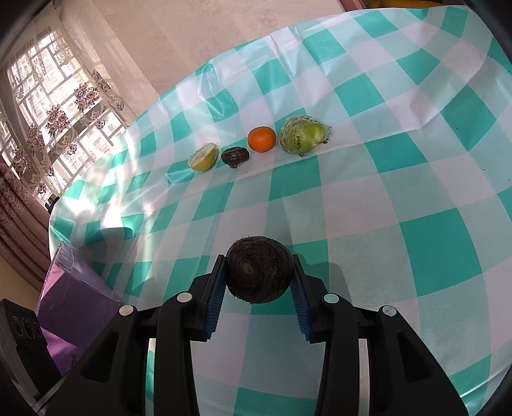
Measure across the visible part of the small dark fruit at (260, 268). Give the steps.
True size ~ 3.9 cm
Endpoints: (260, 236), (260, 303)
Size in pixels = 303 - 236 = 67 px
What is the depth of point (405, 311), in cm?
8.0
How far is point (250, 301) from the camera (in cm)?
10.7
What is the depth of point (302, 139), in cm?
21.7
